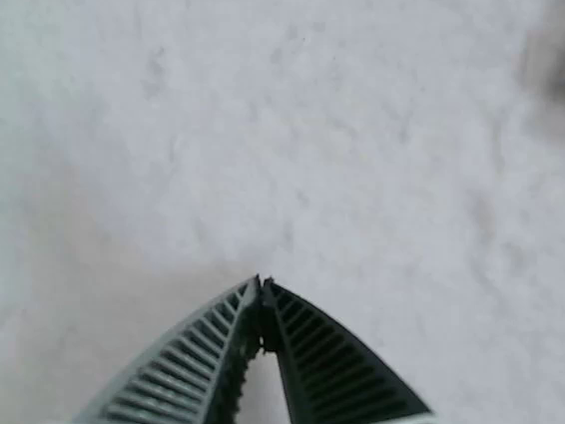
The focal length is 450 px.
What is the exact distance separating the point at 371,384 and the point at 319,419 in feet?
0.04

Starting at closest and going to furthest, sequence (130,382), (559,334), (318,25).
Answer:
(130,382) → (559,334) → (318,25)

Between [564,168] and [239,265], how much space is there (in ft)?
0.32

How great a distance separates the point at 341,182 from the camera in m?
0.14

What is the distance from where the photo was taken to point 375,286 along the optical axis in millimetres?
130

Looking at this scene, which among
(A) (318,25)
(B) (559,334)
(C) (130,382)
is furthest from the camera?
(A) (318,25)

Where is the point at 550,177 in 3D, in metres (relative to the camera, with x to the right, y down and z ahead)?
(0.074, -0.010, 0.125)

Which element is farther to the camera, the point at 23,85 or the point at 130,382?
the point at 23,85

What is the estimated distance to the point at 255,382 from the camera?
0.435 ft

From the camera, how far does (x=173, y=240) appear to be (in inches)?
5.67

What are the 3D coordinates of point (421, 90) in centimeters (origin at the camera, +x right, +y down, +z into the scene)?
(4.2, -3.6, 13.5)

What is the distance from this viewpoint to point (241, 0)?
0.495ft

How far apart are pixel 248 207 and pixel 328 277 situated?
0.109 feet

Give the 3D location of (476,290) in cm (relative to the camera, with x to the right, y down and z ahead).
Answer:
(5.3, 2.2, 12.4)

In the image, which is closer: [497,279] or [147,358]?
[147,358]

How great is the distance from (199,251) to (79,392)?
59 mm

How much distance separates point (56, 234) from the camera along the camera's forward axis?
152 millimetres

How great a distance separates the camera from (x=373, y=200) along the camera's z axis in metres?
0.13

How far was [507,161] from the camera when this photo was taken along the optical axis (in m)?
0.13

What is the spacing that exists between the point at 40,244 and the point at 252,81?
0.294ft

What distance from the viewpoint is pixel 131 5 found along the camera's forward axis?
0.522 feet

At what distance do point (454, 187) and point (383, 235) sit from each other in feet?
0.08

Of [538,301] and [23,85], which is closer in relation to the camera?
[538,301]
